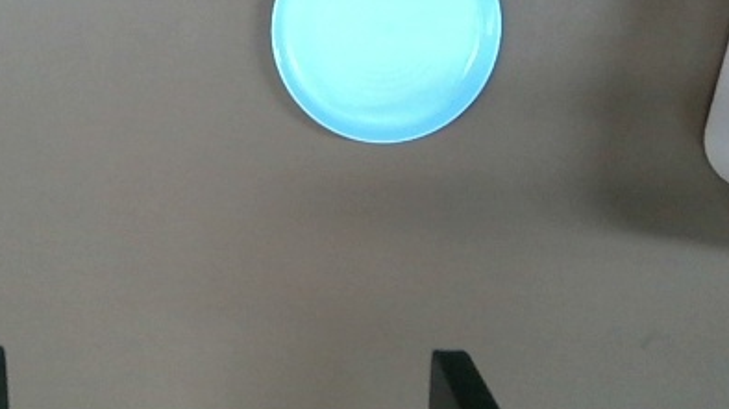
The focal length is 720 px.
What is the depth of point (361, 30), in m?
0.595
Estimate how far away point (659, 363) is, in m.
0.647
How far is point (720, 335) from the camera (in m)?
0.642
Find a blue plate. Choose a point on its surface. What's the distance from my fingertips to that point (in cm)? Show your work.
Where the fingertips would meet: at (218, 390), depth: about 16.4 cm
Blue plate: at (387, 8), depth: about 59.2 cm
Ahead = object depth - fingertip depth = 59.2 - 16.4 = 42.8 cm
Right of the fingertips: about 11.3 cm
Down from the fingertips: about -15.3 cm
Distance = sqrt(ahead^2 + right^2 + down^2) = sqrt(42.8^2 + 11.3^2 + (-15.3)^2) = 46.8 cm
